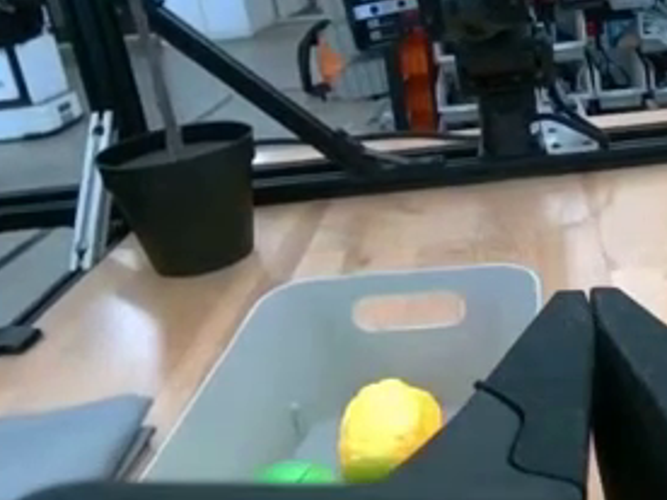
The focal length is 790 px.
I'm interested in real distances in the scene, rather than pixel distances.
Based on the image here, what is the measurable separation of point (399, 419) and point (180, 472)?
3.51 inches

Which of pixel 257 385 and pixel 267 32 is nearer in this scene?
pixel 257 385

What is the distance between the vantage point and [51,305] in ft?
2.144

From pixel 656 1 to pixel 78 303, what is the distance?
2.085m

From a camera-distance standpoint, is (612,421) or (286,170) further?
(286,170)

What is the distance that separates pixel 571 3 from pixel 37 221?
190.3 cm

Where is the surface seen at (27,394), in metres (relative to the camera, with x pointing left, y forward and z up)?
(0.178, 0.530, -0.086)

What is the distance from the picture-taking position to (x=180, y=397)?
1.615ft

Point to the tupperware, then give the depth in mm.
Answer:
[366,339], 407 mm

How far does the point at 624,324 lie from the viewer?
0.284 feet

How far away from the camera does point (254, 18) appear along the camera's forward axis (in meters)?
5.475

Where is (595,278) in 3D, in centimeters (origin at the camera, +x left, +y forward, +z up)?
(-17.8, 51.3, -2.1)

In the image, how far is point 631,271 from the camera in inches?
20.15

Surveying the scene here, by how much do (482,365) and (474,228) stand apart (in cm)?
25.8

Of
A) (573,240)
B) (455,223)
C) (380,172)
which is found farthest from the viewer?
(380,172)

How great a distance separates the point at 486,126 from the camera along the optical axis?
72.4cm

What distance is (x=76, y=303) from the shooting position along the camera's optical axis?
64.4 cm

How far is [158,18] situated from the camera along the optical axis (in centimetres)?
71.4
